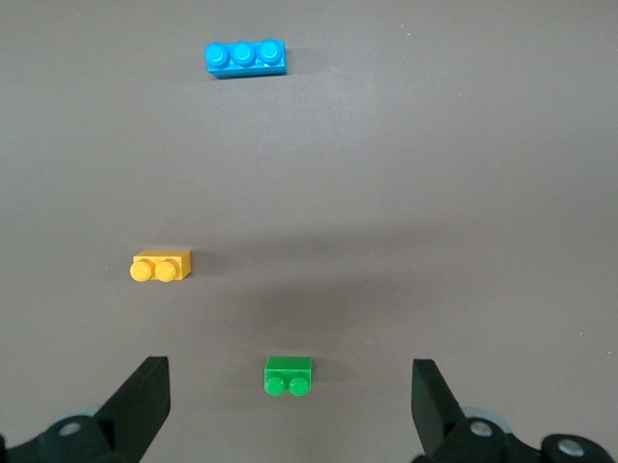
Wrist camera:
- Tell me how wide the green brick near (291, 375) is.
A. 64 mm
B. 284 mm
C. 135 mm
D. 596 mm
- A
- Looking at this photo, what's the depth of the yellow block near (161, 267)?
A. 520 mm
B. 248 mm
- A
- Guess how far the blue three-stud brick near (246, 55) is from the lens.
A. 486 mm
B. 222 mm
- A
